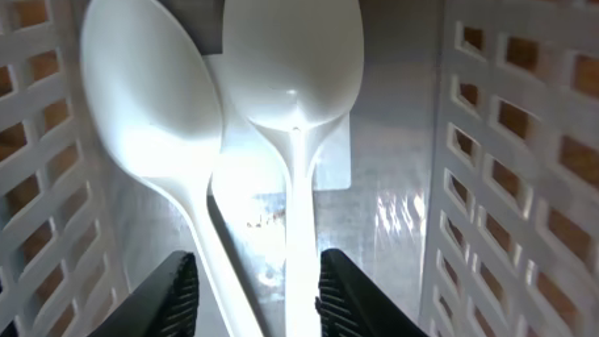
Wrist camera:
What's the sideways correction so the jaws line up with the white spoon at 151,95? Should be 3.0cm to the left.
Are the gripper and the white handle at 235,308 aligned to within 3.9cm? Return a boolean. False
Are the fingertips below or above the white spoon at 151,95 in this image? The fingertips appear below the white spoon at 151,95 in the image.
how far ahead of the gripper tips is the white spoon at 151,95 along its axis 4.8cm ahead.
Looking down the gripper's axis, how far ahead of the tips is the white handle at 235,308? Close to 4.0cm.
